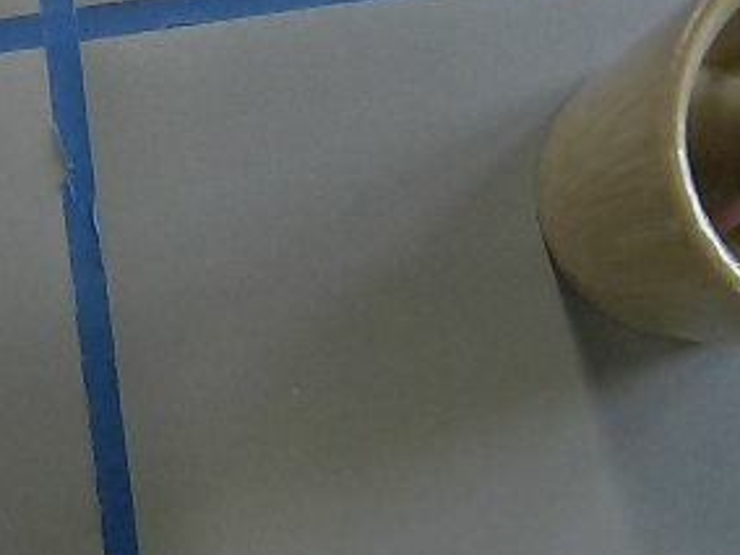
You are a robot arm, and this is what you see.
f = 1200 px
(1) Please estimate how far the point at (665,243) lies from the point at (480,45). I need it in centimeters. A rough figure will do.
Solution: 13 centimeters
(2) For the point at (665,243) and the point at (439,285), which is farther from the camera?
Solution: the point at (439,285)
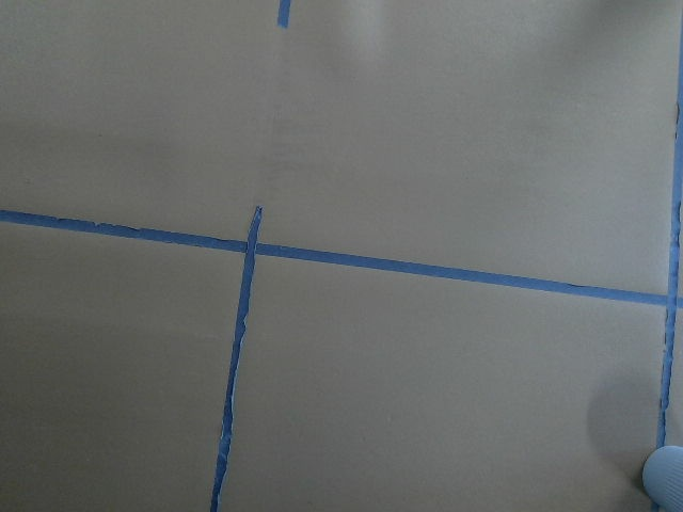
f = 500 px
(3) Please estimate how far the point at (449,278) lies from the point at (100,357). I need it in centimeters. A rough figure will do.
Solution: 31 centimeters
